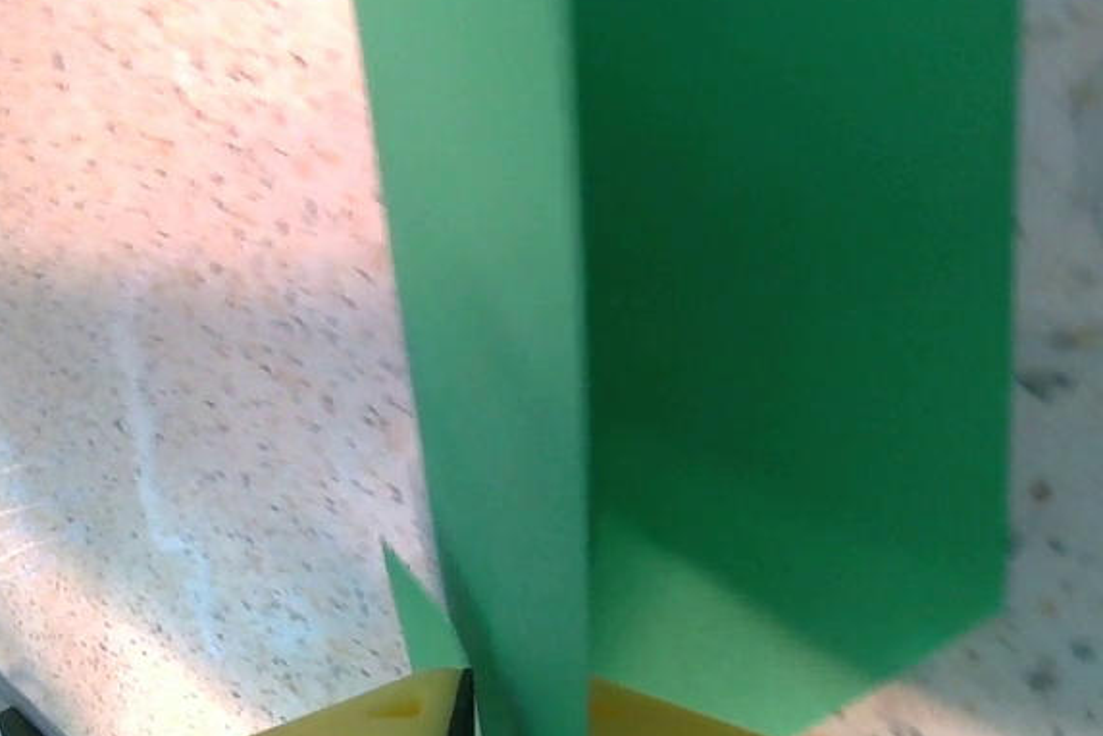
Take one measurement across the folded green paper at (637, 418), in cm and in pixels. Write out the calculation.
Real size ~ 9.0 cm
Edge pixels: (418, 418), (1009, 418)
Size in pixels = 1009 - 418 = 591 px
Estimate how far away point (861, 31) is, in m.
0.077
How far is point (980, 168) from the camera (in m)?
0.076
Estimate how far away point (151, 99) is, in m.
0.177
